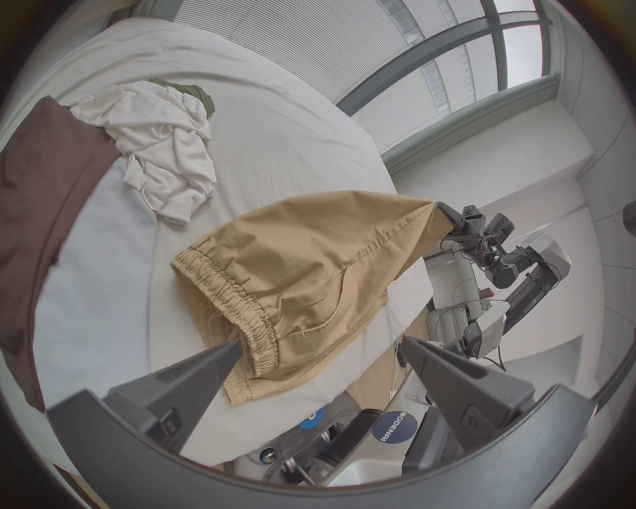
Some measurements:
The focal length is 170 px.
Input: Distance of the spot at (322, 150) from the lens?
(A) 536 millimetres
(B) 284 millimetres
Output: A
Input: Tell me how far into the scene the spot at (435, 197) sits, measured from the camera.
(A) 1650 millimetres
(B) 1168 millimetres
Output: A
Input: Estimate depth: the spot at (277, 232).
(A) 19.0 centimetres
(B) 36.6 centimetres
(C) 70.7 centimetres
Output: A
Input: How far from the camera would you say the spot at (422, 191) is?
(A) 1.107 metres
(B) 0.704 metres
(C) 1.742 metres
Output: C
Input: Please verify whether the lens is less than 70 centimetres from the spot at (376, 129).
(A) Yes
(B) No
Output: B
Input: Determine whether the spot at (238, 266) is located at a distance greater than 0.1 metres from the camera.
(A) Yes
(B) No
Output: A
